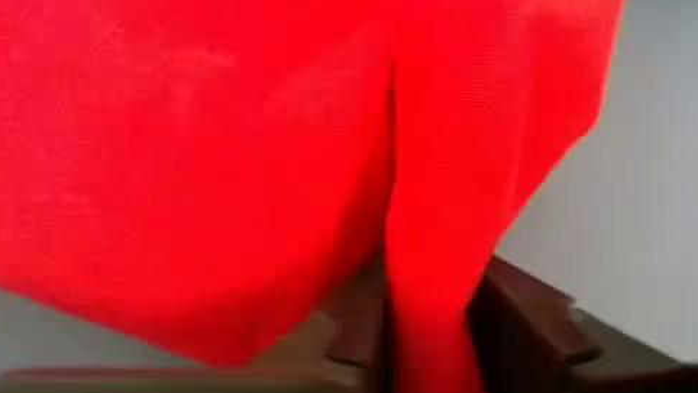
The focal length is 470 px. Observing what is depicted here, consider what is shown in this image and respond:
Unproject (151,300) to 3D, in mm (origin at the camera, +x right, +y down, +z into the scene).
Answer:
(-39, 21, 95)

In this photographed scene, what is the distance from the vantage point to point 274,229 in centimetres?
10.1

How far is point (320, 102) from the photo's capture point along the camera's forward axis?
0.10m

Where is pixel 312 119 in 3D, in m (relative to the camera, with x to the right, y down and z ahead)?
(-0.008, -0.016, 0.101)

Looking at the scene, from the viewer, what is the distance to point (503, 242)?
0.12 m

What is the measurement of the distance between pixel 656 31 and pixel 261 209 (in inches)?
5.65

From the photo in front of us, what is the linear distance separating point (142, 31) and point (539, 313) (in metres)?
0.09

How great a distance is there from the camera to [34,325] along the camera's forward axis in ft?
0.28

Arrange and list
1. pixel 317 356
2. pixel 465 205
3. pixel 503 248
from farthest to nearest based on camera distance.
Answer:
pixel 503 248 → pixel 465 205 → pixel 317 356

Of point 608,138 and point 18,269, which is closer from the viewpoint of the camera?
point 18,269

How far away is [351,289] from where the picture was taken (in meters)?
0.08

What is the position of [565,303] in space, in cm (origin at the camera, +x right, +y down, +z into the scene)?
(3.5, 1.7, 7.3)

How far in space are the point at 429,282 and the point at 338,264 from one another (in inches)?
1.09

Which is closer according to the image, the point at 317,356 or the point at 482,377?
the point at 317,356

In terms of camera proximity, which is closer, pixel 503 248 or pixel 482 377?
pixel 482 377

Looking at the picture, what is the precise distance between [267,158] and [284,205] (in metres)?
0.01

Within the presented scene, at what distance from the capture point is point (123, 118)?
0.314 feet

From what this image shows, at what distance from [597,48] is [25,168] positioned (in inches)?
4.86

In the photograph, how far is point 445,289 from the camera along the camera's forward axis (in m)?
0.08

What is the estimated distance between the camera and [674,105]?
0.15 metres

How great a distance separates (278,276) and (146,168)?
34 mm

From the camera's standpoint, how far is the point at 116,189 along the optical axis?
0.10m

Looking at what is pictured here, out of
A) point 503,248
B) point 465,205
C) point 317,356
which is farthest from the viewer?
point 503,248
